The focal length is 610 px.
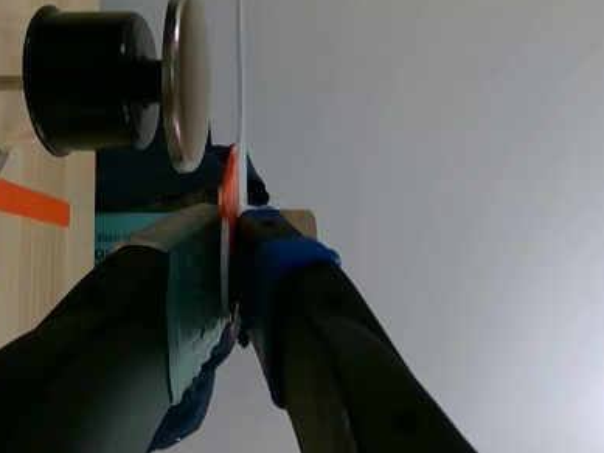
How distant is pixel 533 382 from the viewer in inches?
65.99

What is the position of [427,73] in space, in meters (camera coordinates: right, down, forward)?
(0.232, -0.283, 1.123)

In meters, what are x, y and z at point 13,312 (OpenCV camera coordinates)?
(-0.183, 0.055, 0.381)

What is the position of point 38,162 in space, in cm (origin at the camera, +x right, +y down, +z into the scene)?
(-18.4, -4.5, 41.8)

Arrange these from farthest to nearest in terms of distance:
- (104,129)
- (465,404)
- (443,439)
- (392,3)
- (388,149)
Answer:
(465,404) > (388,149) > (392,3) > (104,129) > (443,439)

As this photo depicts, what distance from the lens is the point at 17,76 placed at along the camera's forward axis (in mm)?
151

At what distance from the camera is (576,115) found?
117.2cm

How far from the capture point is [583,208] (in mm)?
1303

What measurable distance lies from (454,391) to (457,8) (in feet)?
3.53

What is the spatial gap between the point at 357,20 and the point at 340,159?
27.9 cm

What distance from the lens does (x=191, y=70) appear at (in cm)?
15.8

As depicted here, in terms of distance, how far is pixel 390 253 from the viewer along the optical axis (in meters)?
1.38

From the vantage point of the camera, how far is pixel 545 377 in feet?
5.45

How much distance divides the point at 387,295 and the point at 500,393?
0.52 meters

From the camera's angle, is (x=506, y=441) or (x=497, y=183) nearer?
(x=497, y=183)

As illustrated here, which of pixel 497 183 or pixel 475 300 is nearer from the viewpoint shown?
pixel 497 183

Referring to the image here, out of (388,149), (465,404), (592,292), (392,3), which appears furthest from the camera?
(465,404)

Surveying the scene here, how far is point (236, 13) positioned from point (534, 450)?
1.60 m

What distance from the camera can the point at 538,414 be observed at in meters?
1.78

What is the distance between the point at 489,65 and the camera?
1114 millimetres

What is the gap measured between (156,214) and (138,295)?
1.736ft

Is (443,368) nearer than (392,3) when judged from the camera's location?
No

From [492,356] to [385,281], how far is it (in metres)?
0.41
